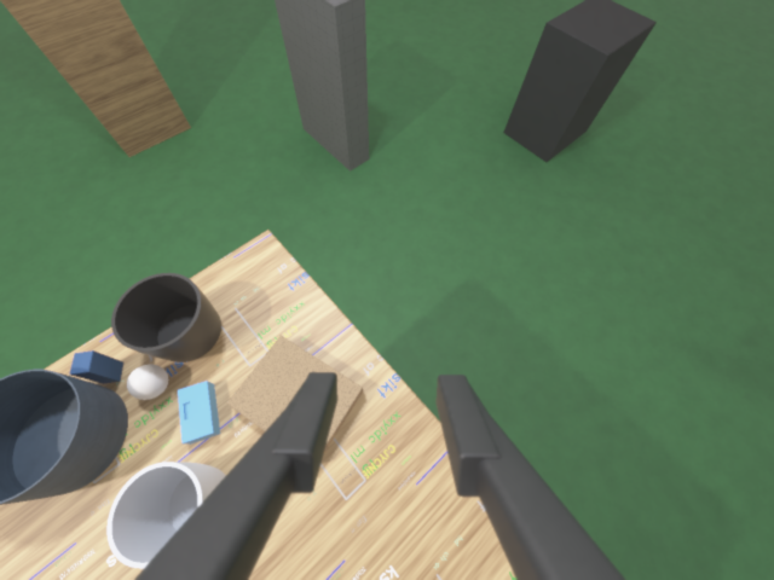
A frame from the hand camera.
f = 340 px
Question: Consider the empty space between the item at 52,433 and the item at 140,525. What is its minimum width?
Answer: about 3 inches

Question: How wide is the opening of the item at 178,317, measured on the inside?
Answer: about 4 inches

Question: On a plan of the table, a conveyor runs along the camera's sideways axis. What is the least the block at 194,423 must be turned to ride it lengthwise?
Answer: about 71 degrees

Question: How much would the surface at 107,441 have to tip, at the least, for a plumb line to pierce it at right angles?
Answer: about 88 degrees

